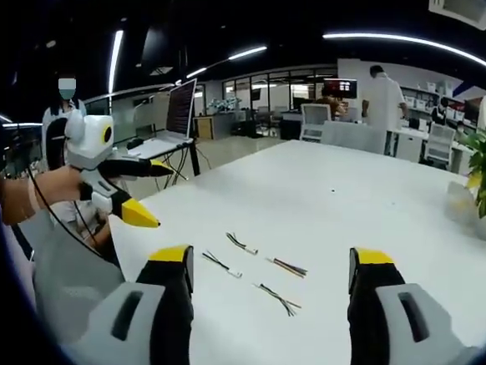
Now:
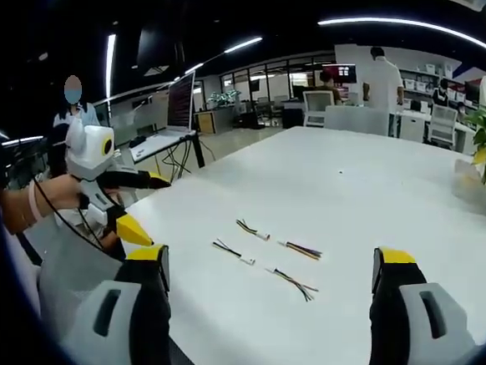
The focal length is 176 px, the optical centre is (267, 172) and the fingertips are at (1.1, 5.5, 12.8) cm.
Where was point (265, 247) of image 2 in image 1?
[252, 262]
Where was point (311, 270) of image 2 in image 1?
[296, 287]
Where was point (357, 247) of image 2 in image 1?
[342, 266]
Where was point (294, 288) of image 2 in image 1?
[278, 303]
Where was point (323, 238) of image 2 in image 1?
[309, 256]
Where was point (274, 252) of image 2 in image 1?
[261, 268]
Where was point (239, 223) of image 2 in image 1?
[229, 236]
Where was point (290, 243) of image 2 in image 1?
[277, 260]
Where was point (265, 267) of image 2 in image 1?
[252, 282]
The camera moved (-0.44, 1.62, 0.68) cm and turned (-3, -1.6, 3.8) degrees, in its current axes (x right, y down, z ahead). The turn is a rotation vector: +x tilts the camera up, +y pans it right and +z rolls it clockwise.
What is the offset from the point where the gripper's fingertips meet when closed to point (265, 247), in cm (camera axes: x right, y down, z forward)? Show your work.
Same point in image 1: (252, 262)
Lens distortion: small
With the camera's turn undone = (252, 262) rotated by (3, 1.6, -3.8) degrees = (263, 251)
Parallax in y = 251 - 247 = 4 px, too small to triangulate
Depth ≈ 30.0 cm
Right of the camera ≈ -0.5 cm
Down from the camera ≈ 13.7 cm
From the fingertips = (right, down, depth) - fingertips = (-0.5, 13.7, 30.0) - (1.1, 5.5, 12.8) = (-1.6, 8.2, 17.2) cm
Between the fingers? no
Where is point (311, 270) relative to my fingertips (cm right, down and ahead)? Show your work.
Same point in image 1: (296, 287)
Lens distortion: too large to triangulate
Depth ≈ 24.3 cm
Right of the camera ≈ 7.0 cm
Down from the camera ≈ 15.5 cm
From the fingertips = (right, down, depth) - fingertips = (7.0, 15.5, 24.3) - (1.1, 5.5, 12.8) = (5.9, 10.0, 11.5) cm
Between the fingers? no
